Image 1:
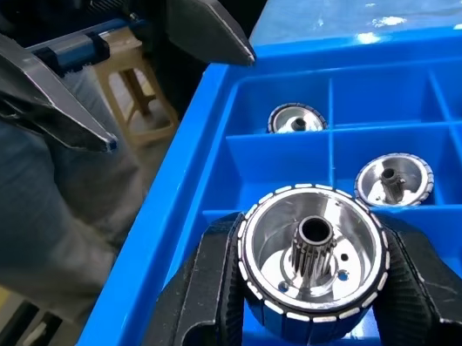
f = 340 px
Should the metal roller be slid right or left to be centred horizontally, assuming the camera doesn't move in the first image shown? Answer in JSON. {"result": "left"}
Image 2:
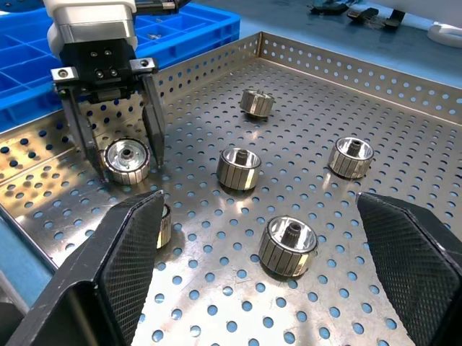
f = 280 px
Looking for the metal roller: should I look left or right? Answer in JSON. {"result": "right"}
